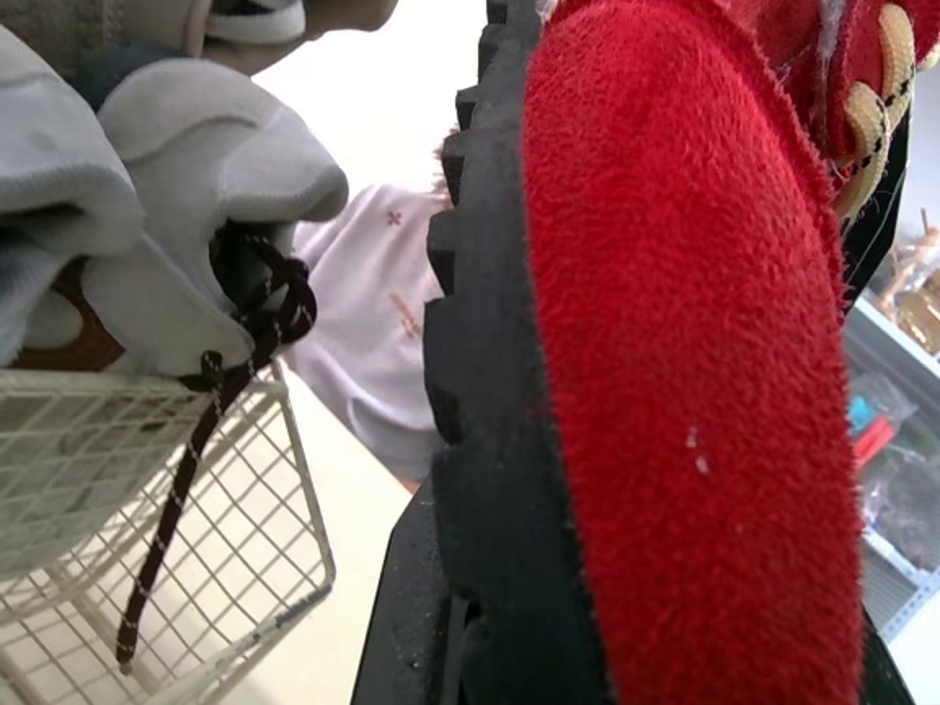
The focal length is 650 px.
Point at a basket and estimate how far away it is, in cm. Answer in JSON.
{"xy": [56, 681], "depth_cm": 24.0}
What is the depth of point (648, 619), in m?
0.057
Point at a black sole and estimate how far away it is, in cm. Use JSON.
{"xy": [531, 647], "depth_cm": 6.0}
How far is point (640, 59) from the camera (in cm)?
6.3
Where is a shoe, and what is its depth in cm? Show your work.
Position in the image: (658, 165)
Opposite edges: (431, 305), (840, 355)
Apparent size = sqrt((840 - 431)^2 + (355 - 305)^2) = 412 px
Physical size: about 4.4 cm
Distance = focal length * physical size / apparent size = 650 * 4.4 / 412 = 6.9 cm
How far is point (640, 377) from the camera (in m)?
0.062
